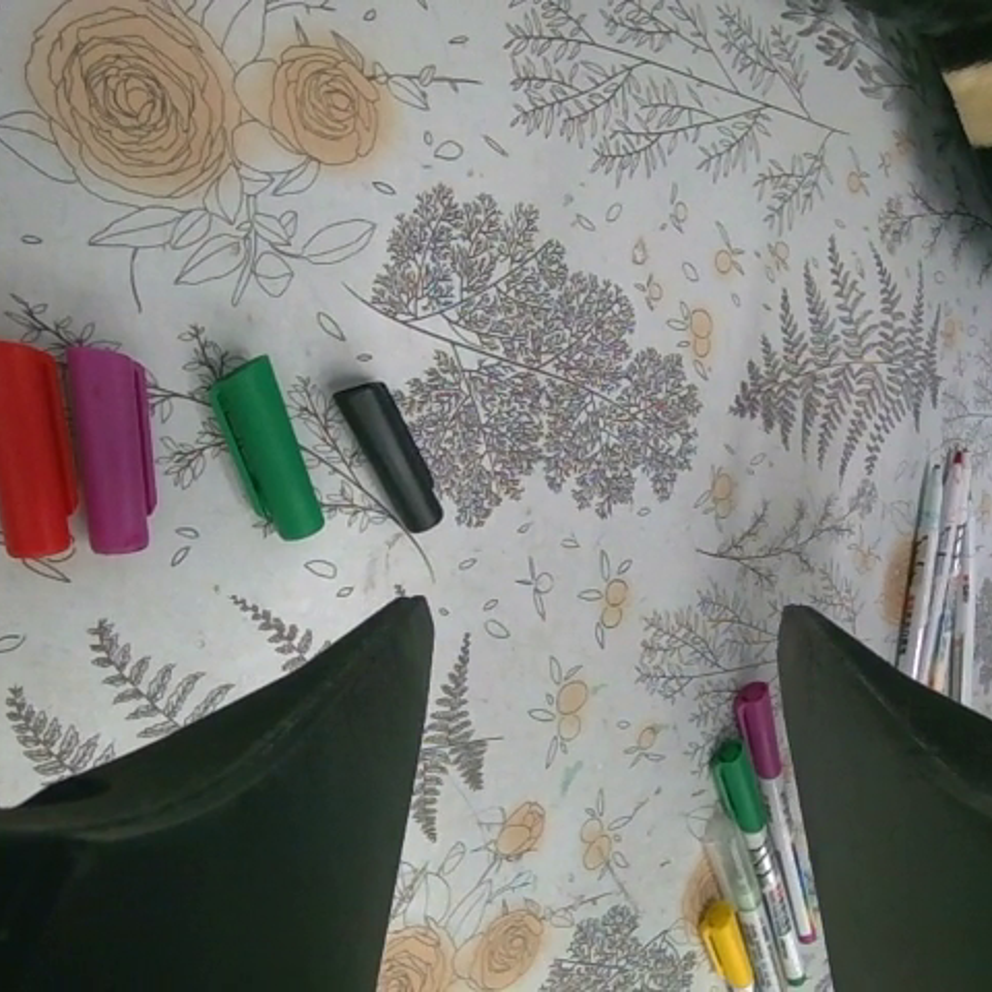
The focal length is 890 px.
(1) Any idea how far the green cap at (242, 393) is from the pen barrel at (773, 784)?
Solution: Around 258 millimeters.
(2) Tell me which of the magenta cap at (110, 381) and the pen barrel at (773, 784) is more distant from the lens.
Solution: The more distant is the pen barrel.
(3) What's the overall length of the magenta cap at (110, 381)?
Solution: Probably 40 millimeters.
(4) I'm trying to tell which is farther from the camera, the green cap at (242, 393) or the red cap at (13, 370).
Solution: The green cap lies farther out.
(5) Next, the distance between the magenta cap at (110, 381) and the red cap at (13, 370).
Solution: About 16 millimeters.
